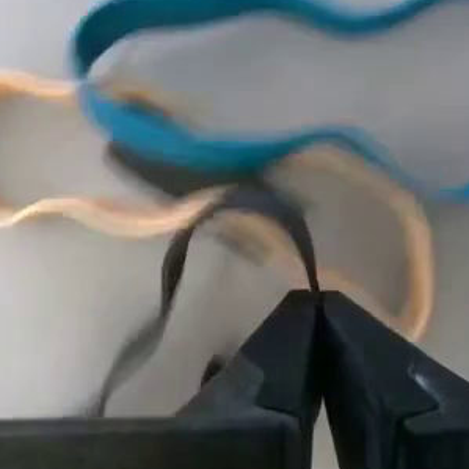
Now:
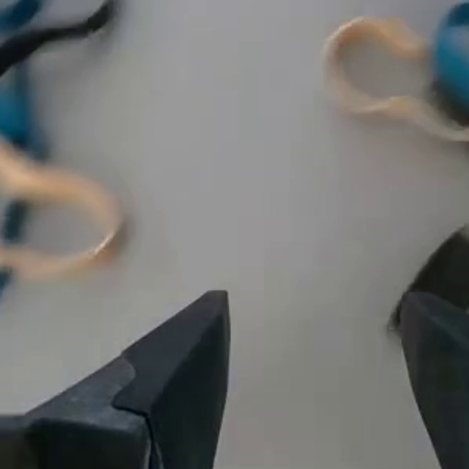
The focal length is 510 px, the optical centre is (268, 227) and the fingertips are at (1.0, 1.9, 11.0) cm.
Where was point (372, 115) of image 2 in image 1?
[25, 221]
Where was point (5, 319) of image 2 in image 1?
out of view
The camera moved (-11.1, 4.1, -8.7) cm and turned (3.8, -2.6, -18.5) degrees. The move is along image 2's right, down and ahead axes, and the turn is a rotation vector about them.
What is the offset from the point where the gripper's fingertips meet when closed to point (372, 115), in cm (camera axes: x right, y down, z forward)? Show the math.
Same point in image 1: (25, 221)
Lens distortion: small
Corrected for the turn = (25, 221) rotated by (-3.8, 2.6, 18.5) degrees = (62, 183)
Shift in x = 62 - 372 = -310 px
Pixels from centre = 62 - 268 = -206 px
Depth = (focal length · move right - pixels from centre · move ahead) / shift = (510 · (-11.1) - (-206) · (-8.7)) / (-310) = (-5661 - 1792.2) / (-310) = -7453.2 / (-310) = 24.0 cm
Right of the camera = (x - centre x) · depth / focal length = (372 - 268) · 24.0 / 510 = 4.9 cm
Down from the camera = (y - centre y) · depth / focal length = (115 - 227) · 24.0 / 510 = -5.3 cm
From the fingertips = (right, down, depth) - fingertips = (4.9, -5.3, 24.0) - (1.0, 1.9, 11.0) = (3.9, -7.2, 13.0) cm
Would the fingertips close on that exact spot? no
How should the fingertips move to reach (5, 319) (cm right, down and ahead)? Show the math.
Same point in image 1: out of view, so can't triangulate
Depth by eye ≈ 23.0 cm
Right of the camera = (x - centre x) · depth / focal length = (5 - 268) · 23.0 / 510 = -11.9 cm
Down from the camera = (y - centre y) · depth / focal length = (319 - 227) · 23.0 / 510 = 4.1 cm
From the fingertips = (right, down, depth) - fingertips = (-11.9, 4.1, 23.0) - (1.0, 1.9, 11.0) = (-12.9, 2.2, 12.0) cm
Would the fingertips close on that exact spot? no
